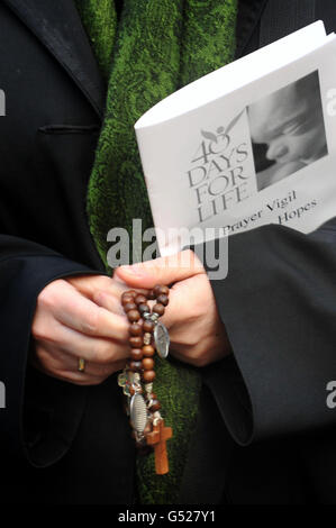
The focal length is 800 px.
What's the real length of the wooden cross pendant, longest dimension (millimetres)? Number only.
39
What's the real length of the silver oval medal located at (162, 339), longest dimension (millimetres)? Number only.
25
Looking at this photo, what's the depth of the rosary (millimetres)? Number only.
551
